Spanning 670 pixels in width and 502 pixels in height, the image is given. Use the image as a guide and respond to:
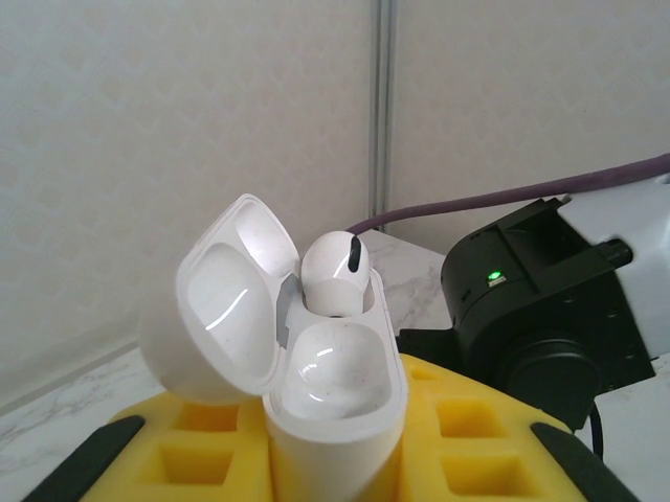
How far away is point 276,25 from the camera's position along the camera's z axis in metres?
0.609

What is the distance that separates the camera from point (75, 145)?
467mm

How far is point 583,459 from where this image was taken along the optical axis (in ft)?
0.183

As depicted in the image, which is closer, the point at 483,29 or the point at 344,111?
the point at 483,29

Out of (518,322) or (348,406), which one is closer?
(348,406)

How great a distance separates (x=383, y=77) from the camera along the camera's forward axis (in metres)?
0.810

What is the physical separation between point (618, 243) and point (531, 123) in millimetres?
604

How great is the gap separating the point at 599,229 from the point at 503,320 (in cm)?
5.2

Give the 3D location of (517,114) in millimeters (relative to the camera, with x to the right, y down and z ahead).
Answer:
(311, -228, 682)

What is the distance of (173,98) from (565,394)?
0.543m

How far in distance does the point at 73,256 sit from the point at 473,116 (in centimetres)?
66.9

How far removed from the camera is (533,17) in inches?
24.25

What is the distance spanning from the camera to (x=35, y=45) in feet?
1.349

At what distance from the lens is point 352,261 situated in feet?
0.298

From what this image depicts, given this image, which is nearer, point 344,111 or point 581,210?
point 581,210

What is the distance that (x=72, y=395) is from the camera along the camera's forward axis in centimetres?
49.8

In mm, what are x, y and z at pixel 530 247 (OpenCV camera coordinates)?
(85, -1, 175)

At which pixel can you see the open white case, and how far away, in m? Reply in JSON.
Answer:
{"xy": [340, 388], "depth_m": 0.066}
